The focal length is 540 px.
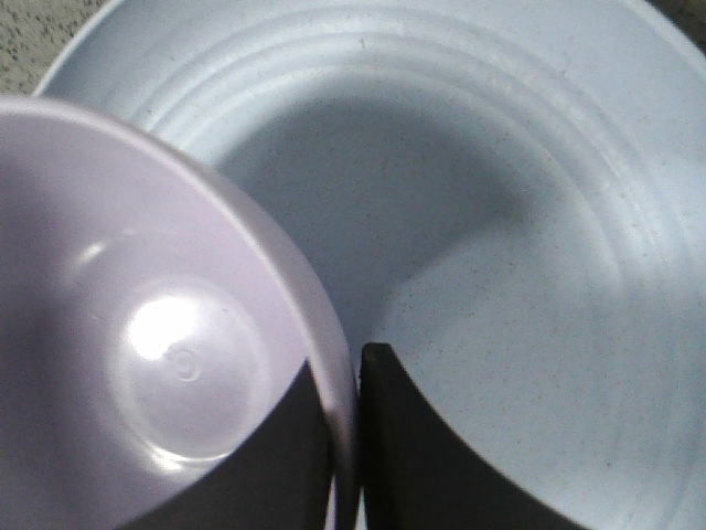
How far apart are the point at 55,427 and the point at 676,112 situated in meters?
0.172

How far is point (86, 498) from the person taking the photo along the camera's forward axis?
0.473ft

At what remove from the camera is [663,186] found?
0.121m

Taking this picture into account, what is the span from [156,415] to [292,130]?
88 mm

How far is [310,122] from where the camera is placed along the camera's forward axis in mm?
152

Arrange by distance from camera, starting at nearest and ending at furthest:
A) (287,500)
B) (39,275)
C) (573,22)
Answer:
(287,500)
(573,22)
(39,275)

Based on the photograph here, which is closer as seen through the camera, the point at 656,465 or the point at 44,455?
the point at 656,465

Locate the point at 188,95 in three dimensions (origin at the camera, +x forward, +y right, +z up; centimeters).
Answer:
(15.8, -4.9, 4.5)

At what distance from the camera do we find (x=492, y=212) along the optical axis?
5.49 inches

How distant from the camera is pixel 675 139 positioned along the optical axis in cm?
11.7

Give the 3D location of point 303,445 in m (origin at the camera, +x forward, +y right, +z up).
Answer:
(0.077, -0.007, -0.027)

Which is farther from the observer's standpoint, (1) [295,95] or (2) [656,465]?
(1) [295,95]

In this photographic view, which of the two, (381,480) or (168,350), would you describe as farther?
(168,350)

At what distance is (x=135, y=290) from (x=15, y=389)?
0.040 m

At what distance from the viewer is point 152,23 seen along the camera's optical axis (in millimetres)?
152

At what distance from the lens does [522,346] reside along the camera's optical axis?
0.453 feet

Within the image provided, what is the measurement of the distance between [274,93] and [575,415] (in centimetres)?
11.6

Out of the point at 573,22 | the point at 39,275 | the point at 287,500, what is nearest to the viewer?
the point at 287,500

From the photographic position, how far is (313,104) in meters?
0.151

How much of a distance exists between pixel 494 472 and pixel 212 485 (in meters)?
0.036

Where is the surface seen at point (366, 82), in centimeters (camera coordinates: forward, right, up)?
(14.6, 0.3, 4.5)

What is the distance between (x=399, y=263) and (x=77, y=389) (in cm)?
9.7

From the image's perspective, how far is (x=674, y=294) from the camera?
0.124 meters
